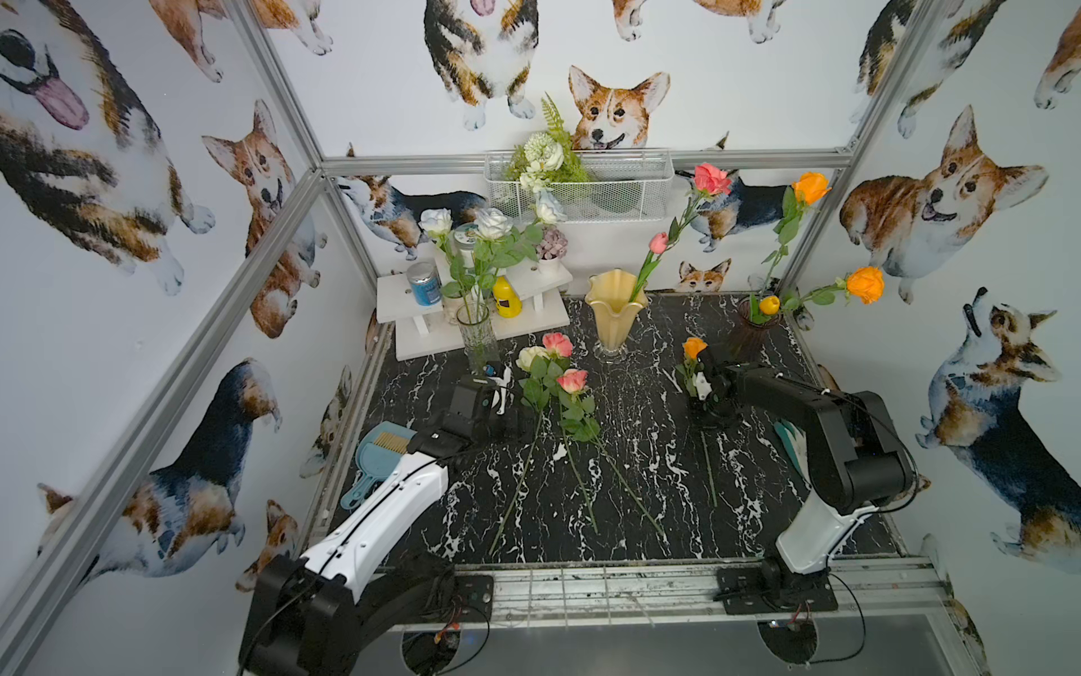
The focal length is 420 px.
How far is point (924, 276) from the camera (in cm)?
79.9
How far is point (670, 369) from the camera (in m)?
1.083
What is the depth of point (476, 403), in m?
0.642
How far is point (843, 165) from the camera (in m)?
0.950
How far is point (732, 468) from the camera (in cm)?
90.5
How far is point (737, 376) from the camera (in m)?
0.712
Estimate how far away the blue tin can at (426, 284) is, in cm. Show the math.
Actual span ≈ 11.0 cm
Edges: (419, 261), (432, 306)
Span in pixels = √((432 − 419)² + (306 − 261)²) = 47 px
Depth = focal length × actual span / span in pixels = 420 × 11.0 / 47 = 98.3 cm
